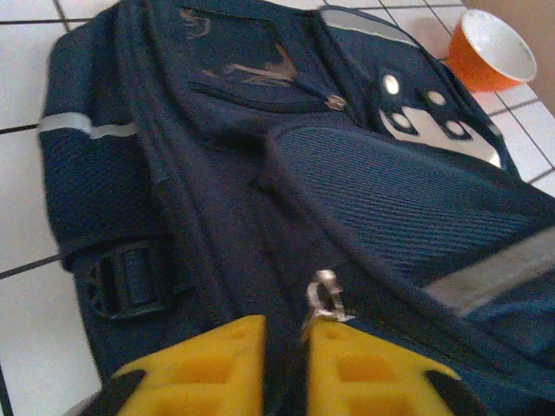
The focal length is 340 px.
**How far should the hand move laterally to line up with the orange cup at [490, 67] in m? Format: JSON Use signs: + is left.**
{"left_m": -0.246}

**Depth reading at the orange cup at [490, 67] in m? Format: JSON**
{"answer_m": 0.394}

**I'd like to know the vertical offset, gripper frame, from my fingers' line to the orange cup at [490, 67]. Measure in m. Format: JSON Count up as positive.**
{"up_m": 0.046}

